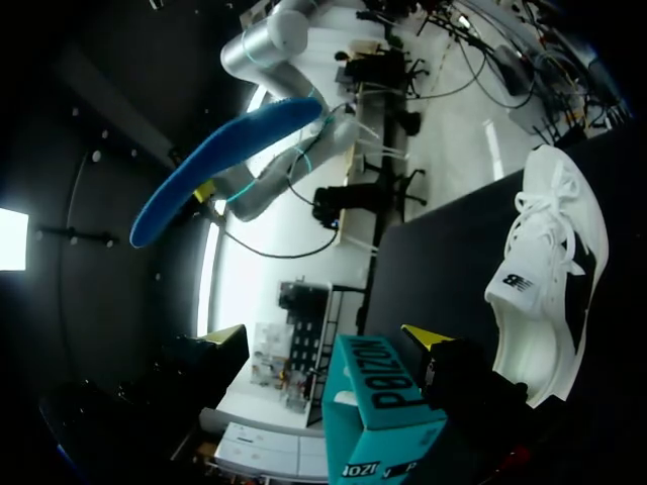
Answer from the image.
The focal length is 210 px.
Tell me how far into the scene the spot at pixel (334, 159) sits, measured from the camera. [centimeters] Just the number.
326.5
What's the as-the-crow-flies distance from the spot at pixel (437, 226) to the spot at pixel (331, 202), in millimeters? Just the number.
1724
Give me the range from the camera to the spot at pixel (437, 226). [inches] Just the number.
17.7
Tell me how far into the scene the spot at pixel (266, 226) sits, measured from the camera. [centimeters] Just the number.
317.9
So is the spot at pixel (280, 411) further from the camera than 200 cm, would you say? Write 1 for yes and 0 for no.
1
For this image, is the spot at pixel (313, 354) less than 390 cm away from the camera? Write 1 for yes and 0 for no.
1
